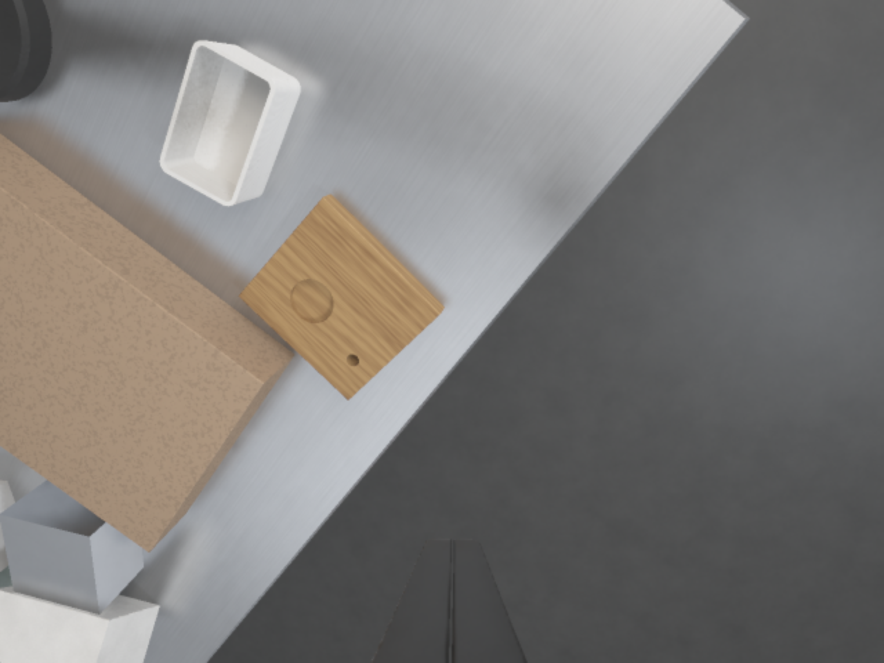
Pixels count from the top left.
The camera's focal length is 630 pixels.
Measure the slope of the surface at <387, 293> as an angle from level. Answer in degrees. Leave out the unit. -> 0
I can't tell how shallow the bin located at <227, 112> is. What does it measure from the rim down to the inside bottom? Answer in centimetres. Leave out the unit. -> 3.1
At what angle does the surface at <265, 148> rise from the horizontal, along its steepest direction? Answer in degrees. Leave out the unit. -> 90
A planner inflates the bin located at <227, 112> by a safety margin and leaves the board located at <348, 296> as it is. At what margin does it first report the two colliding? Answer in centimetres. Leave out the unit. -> 3.2
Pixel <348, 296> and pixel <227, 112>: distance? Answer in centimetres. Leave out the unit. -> 13.1
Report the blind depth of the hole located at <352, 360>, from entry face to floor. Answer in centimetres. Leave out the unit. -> 1.0
